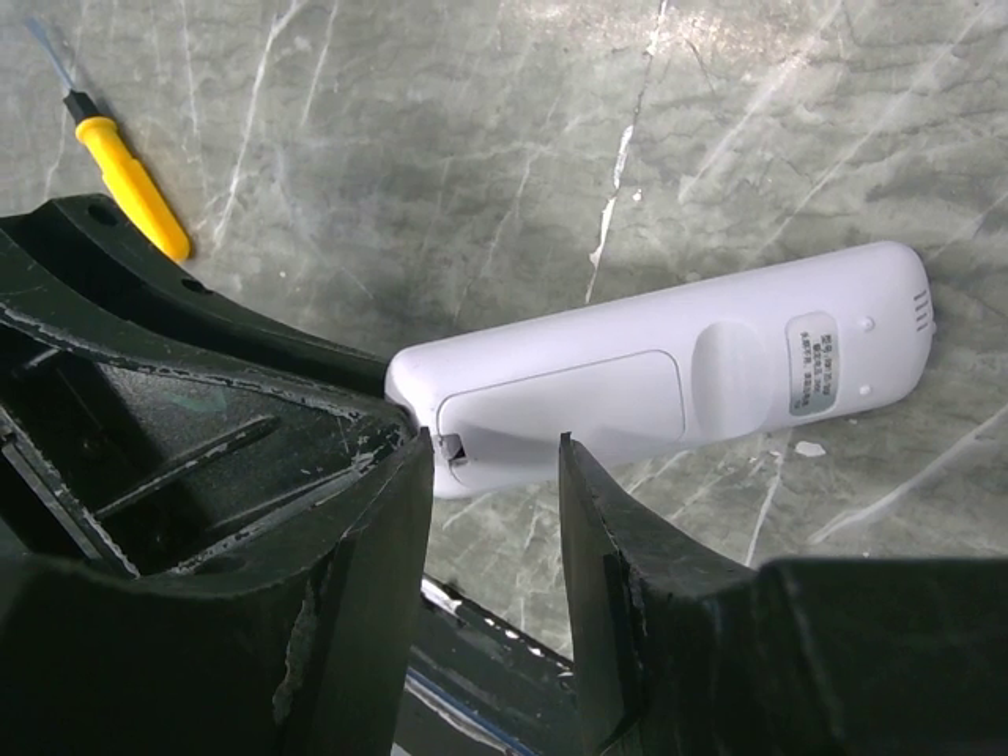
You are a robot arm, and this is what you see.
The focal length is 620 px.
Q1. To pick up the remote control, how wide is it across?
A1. About 4.0 centimetres

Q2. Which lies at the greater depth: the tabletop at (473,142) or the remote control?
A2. The tabletop

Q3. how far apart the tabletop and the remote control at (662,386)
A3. About 12.3 centimetres

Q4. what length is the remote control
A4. About 12.6 centimetres

